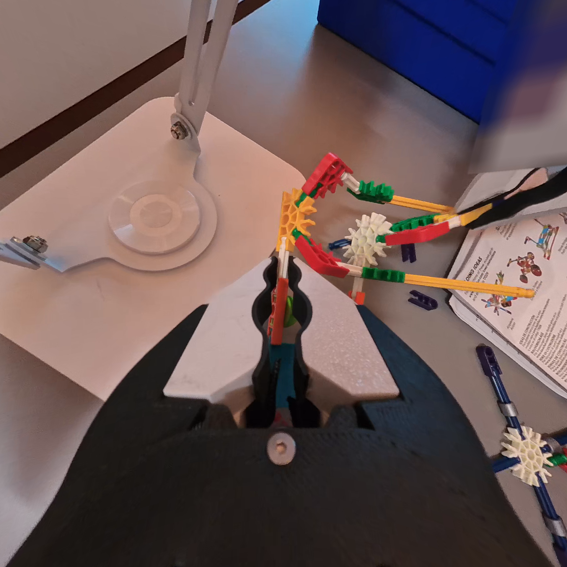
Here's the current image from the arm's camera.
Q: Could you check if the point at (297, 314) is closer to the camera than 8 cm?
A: No.
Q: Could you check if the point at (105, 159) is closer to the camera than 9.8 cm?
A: No.
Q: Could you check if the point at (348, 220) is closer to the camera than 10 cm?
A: No.
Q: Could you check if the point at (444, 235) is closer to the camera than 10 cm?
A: No.
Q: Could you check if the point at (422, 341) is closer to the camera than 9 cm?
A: No.
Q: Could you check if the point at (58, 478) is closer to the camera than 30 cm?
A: Yes.
